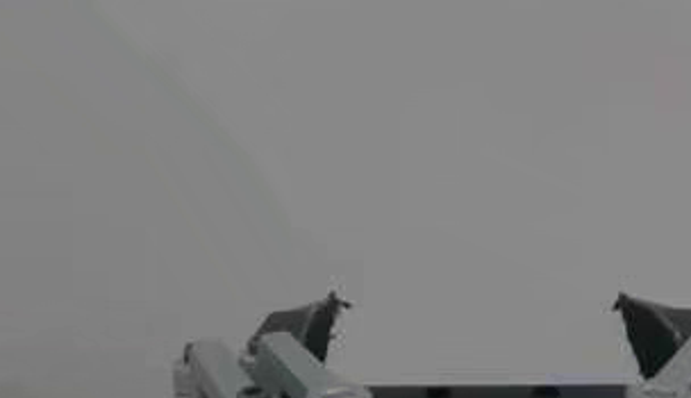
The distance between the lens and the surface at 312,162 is 64 cm.
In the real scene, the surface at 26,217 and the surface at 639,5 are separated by 55 cm, point to point.
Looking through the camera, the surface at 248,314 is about 68 cm away.
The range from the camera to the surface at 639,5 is 57 cm.
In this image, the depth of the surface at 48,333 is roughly 71 cm.
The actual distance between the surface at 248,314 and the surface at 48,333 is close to 18 cm.
